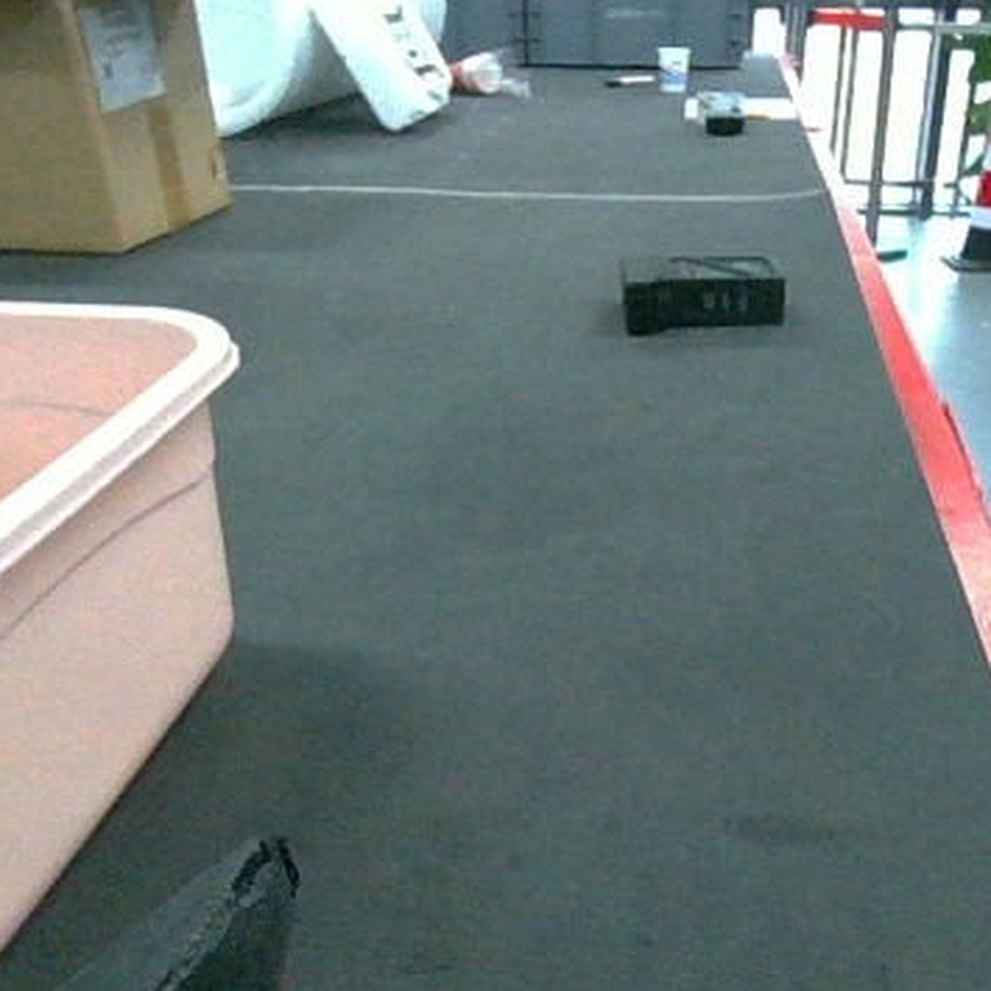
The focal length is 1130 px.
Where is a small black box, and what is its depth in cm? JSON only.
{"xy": [665, 288], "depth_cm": 92.6}
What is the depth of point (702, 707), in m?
0.480
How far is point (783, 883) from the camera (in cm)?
39.1
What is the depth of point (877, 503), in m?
0.658
